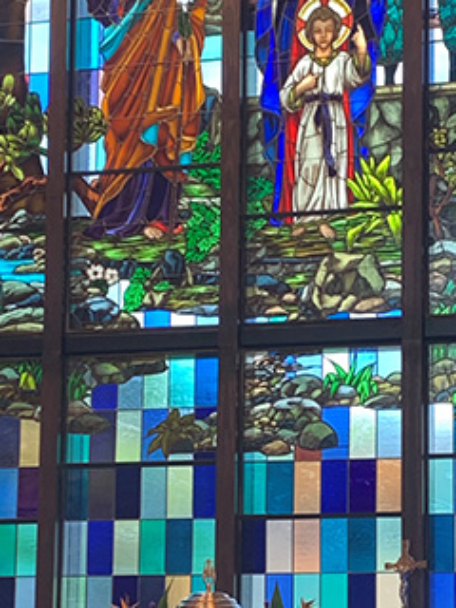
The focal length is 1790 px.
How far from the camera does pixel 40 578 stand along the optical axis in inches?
443

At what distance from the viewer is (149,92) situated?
39.9 ft

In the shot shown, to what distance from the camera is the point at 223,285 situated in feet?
37.5

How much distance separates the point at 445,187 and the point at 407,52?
89 cm

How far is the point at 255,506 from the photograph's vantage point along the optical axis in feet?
36.8

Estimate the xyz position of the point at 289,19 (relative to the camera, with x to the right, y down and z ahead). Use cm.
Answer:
(41, -187, 1197)

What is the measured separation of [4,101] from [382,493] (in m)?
3.79

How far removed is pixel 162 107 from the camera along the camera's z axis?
12106mm

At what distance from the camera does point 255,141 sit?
466 inches

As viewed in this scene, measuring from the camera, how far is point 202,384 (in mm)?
11508

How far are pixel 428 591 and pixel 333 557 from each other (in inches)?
25.5

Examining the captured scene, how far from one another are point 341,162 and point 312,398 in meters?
1.57

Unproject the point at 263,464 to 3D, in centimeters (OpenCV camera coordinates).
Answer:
(22, 101, 1127)

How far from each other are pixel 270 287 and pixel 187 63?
1677 mm

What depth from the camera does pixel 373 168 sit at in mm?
11565

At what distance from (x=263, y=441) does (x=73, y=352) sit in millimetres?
1420

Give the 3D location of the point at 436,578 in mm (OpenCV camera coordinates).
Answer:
(1258, 1660, 10734)

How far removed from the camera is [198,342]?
1148 centimetres
